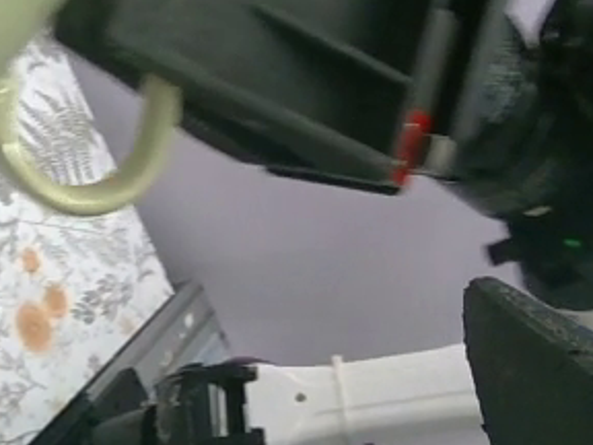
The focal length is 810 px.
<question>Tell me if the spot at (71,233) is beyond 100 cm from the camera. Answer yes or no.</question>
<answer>no</answer>
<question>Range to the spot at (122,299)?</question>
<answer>74.1 cm</answer>
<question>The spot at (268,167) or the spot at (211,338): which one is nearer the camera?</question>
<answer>the spot at (268,167)</answer>
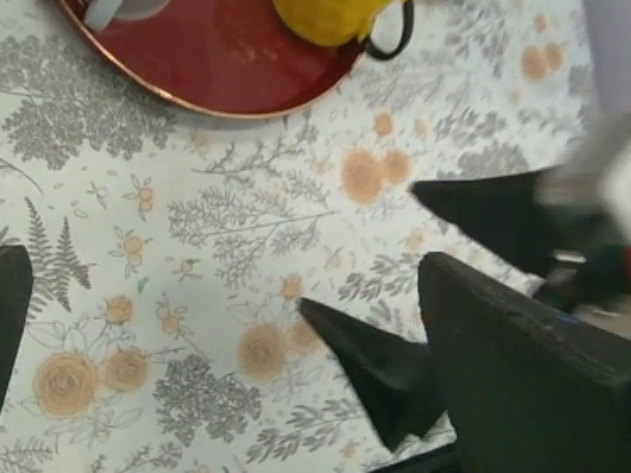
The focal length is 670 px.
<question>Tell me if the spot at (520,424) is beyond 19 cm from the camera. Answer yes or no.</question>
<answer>no</answer>
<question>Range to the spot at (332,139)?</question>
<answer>55.3 cm</answer>
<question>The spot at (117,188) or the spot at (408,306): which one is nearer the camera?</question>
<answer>the spot at (117,188)</answer>
